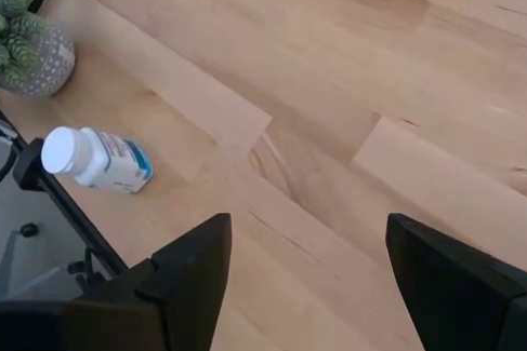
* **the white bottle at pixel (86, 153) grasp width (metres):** 0.050
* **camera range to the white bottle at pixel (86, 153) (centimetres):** 28.5
